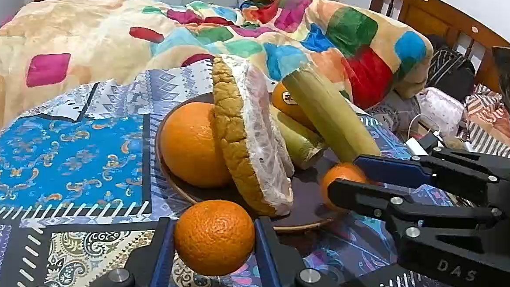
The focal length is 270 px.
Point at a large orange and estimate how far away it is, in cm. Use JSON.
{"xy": [191, 153], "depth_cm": 17.6}
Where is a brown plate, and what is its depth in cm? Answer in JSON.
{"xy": [308, 213], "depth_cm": 18.5}
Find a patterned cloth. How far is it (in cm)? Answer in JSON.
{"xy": [57, 45], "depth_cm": 46.5}
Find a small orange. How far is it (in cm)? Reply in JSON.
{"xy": [213, 234], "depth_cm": 10.6}
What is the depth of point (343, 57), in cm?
59.8
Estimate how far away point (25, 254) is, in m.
0.149
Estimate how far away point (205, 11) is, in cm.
91.0
